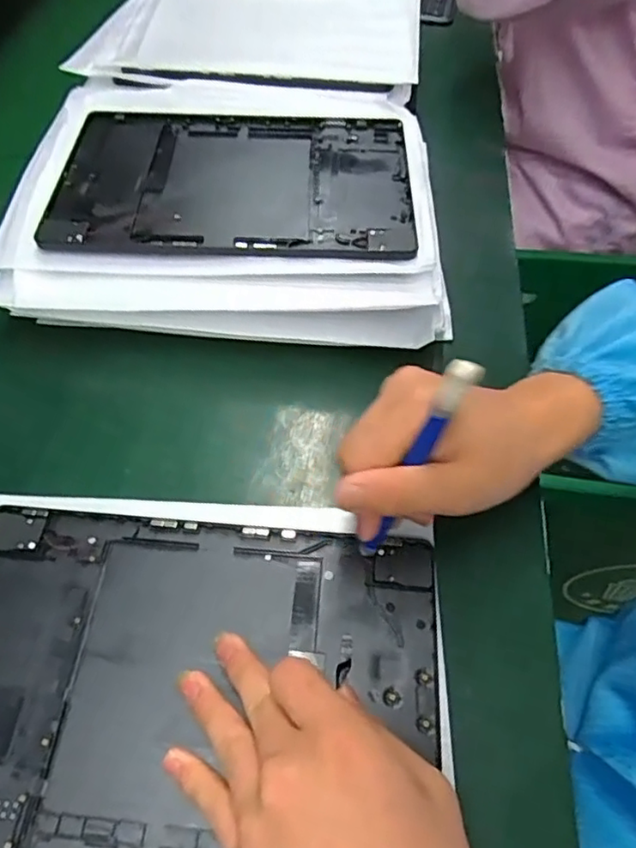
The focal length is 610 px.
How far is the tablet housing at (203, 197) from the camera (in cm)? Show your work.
Endpoints: (50, 197), (413, 204)
True span ≈ 24.9 cm
Span in the image = √((413 - 50)² + (204 - 197)²) = 363 px
Distance = focal length · true span / span in the image = 610 · 24.9 / 363 = 41.8 cm
